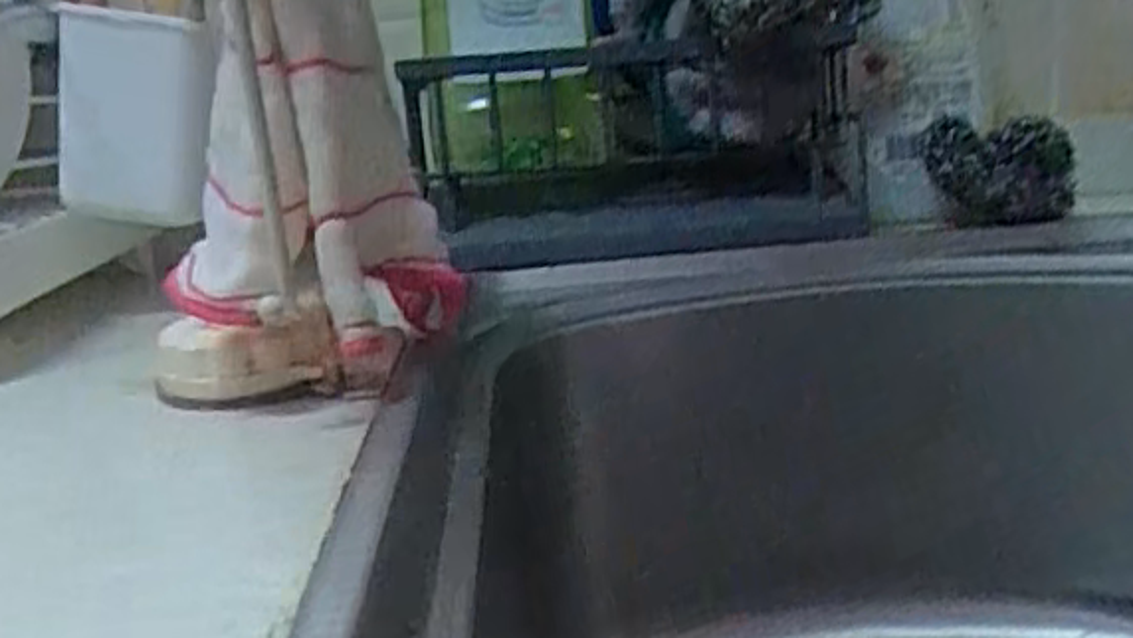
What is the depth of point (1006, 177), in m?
0.54
